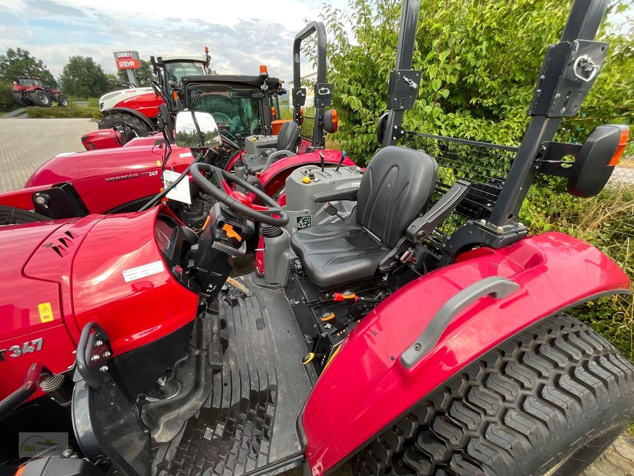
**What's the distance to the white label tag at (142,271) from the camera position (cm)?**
109.3

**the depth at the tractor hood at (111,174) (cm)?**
235.1

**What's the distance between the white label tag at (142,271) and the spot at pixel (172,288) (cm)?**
10.6

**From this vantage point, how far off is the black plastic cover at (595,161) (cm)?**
91.9

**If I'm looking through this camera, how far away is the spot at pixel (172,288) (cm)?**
113.4

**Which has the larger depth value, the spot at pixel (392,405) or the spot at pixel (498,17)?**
spot at pixel (498,17)

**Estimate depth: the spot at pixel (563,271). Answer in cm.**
93.7

